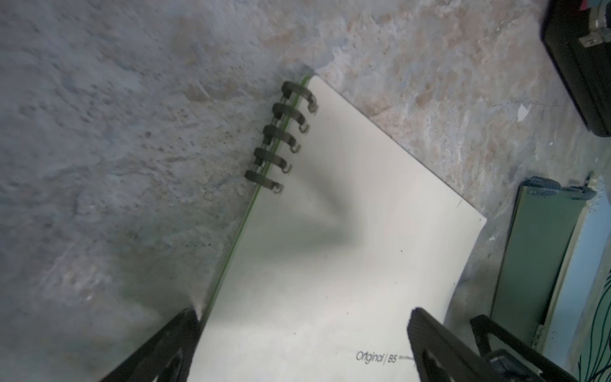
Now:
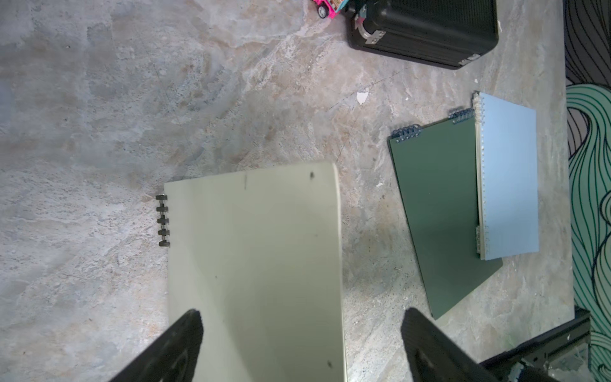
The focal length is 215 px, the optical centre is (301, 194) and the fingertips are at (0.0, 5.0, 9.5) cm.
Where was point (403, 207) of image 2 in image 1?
[498, 277]
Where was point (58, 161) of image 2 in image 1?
out of view
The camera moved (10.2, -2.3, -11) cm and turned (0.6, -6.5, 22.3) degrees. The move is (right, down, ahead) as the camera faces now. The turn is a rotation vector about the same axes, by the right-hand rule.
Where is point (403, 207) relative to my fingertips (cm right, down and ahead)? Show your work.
Match in image 1: (498, 277)
Lens distortion: small
With the camera's turn undone = (498, 277) rotated by (-0.6, 6.5, -22.3) degrees = (569, 194)
Disparity in x = 569 − 403 = 166 px
Pixels from centre = 569 − 301 = 268 px
Depth = (focal length × move right − pixels from centre × move ahead) / disparity = (215 × 10.2 − 268 × (-11)) / 166 = (2193 − (-2948)) / 166 = 5141 / 166 = 31.0 cm
Right of the camera ≈ 14.7 cm
Down from the camera ≈ 1.7 cm
From the fingertips = (right, down, depth) − fingertips = (14.7, 1.7, 31.0) − (0.0, 5.0, 9.5) = (14.7, -3.3, 21.5) cm
Would closing now pinch that exact spot? no
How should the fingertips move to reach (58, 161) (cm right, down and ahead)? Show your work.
Match in image 1: out of view, so can't triangulate
Depth by eye ≈ 17.9 cm
Right of the camera = (x − centre x) × depth / focal length = (58 − 301) × 17.9 / 215 = -20.2 cm
Down from the camera = (y − centre y) × depth / focal length = (161 − 194) × 17.9 / 215 = -2.7 cm
From the fingertips = (right, down, depth) − fingertips = (-20.2, -2.7, 17.9) − (0.0, 5.0, 9.5) = (-20.2, -7.7, 8.4) cm
Would closing now pinch that exact spot? no
